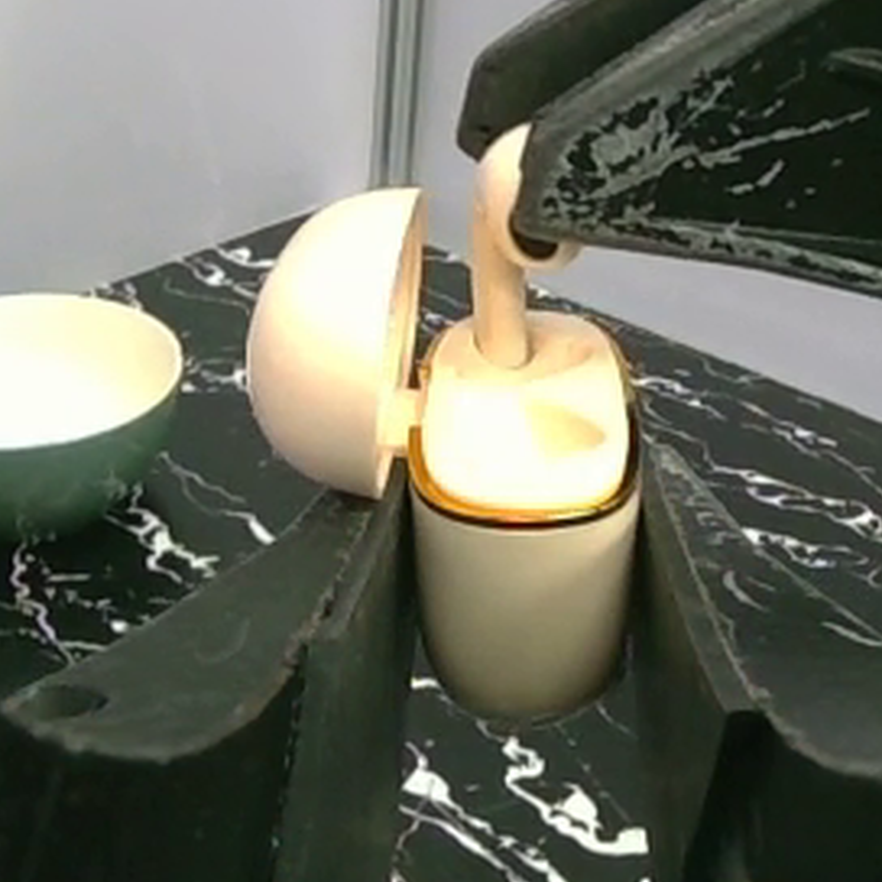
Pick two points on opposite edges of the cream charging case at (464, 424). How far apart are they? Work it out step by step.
Real span ≈ 5.2 cm
Endpoints: (315, 215), (622, 645)
Span in pixels = √((622 − 315)² + (645 − 215)²) = 528 px
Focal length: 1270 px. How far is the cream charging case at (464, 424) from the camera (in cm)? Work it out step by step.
Distance from the camera = focal length × real span ÷ span in pixels = 1270 × 5.2 ÷ 528 = 12.5 cm
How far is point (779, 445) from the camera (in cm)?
77.8
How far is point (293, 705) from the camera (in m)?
0.07
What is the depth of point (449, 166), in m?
1.05
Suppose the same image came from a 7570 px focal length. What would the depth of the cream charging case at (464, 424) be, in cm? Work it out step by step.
Distance from the camera = focal length × real span ÷ span in pixels = 7570 × 5.2 ÷ 528 = 74.6 cm
